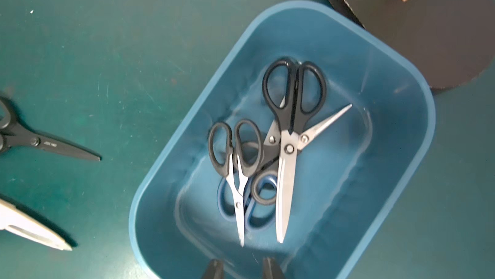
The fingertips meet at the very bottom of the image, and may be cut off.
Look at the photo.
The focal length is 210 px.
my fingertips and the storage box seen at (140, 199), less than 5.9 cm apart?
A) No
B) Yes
A

